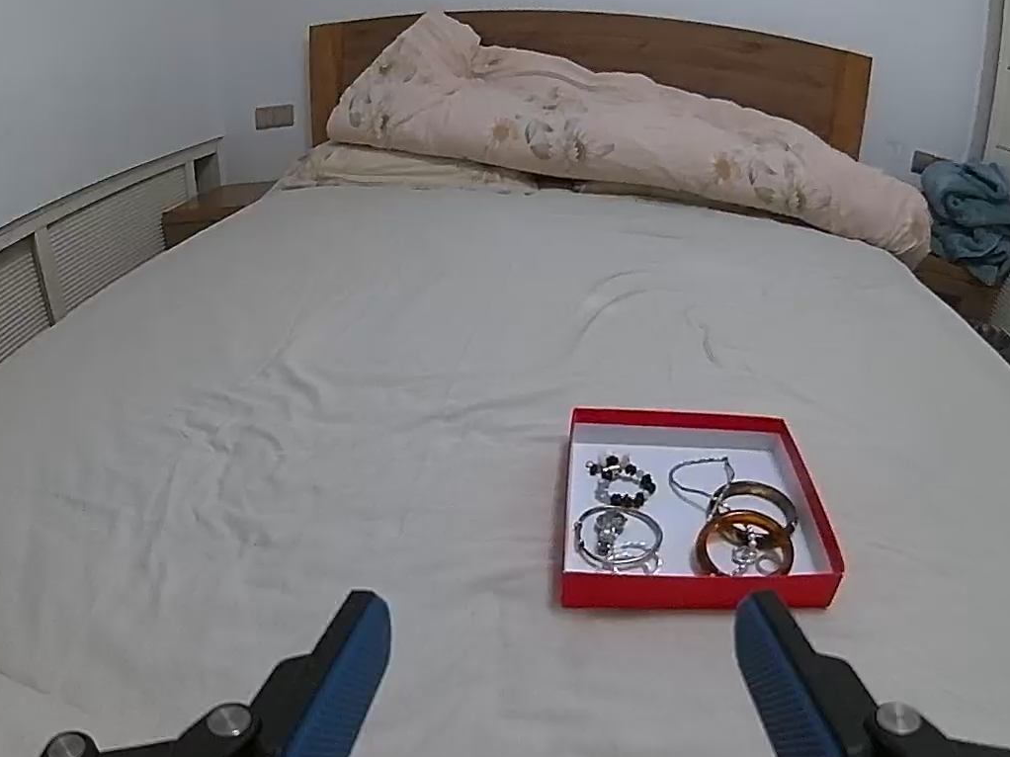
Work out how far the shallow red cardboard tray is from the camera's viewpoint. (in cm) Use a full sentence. The photo places the shallow red cardboard tray at a depth of 40.4 cm.
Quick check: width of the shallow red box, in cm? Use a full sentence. The true width of the shallow red box is 21.7 cm.
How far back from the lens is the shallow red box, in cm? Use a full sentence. The shallow red box lies at roughly 57.1 cm from the camera.
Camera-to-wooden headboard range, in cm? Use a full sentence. The depth of the wooden headboard is 156.4 cm.
